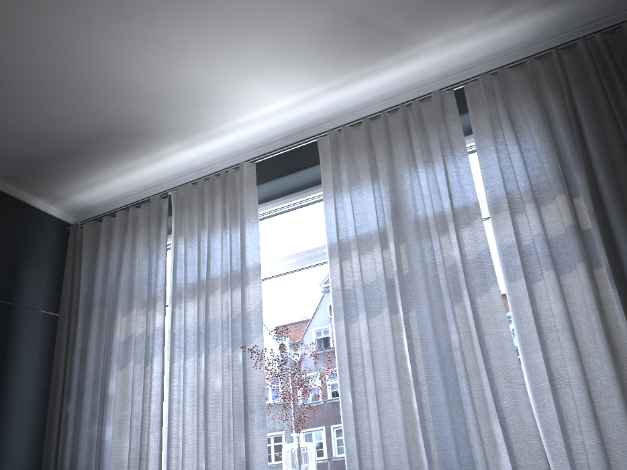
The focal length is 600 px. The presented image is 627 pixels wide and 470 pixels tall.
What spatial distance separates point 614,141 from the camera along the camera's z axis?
8.91 feet

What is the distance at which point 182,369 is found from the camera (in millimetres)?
3442

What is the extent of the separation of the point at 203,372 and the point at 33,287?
166 centimetres

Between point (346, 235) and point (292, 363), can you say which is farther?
point (292, 363)

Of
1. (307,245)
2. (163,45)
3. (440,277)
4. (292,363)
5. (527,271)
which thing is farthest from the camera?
(307,245)

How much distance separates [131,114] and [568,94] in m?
2.45

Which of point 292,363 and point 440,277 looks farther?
point 292,363

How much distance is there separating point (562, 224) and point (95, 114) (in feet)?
8.79

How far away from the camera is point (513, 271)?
2.74m

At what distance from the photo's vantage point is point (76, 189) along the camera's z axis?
4323 millimetres

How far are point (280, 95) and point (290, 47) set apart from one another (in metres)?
0.40

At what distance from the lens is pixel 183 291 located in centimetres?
366

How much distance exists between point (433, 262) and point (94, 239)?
2527 mm

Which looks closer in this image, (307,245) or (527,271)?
(527,271)

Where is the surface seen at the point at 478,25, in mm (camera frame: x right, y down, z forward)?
(871, -1106, 3170)

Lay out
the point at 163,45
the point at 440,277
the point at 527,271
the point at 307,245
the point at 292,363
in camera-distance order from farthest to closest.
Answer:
the point at 307,245
the point at 292,363
the point at 163,45
the point at 440,277
the point at 527,271

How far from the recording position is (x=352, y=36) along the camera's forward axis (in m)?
3.17

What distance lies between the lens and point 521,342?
262 centimetres

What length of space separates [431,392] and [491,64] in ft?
6.22

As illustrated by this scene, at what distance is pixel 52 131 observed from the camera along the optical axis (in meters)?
3.71

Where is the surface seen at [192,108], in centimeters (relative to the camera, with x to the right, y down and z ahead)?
(-73, -76, 360)

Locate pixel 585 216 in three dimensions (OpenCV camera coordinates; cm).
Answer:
(121, -8, 265)

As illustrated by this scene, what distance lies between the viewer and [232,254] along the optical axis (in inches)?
138
